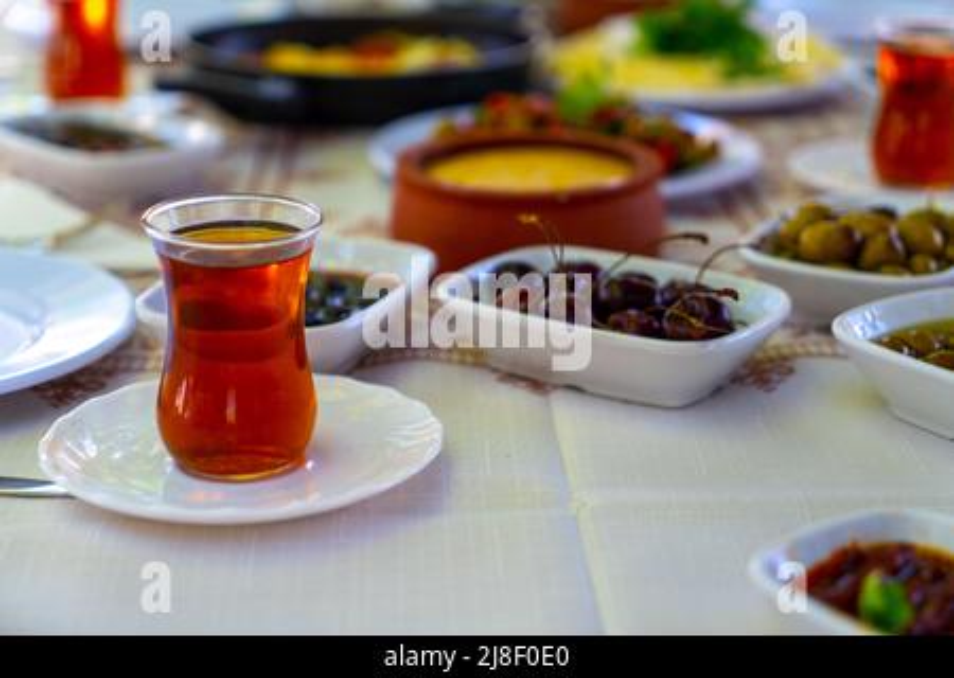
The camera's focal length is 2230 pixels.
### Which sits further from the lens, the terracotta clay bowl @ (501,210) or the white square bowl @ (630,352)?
I think the terracotta clay bowl.

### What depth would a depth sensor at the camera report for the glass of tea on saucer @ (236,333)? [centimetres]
Approximately 76.3 cm.

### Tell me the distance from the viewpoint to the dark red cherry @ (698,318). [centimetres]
Estimated at 84.2 cm.

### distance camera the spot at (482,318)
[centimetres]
86.3 cm, roughly.

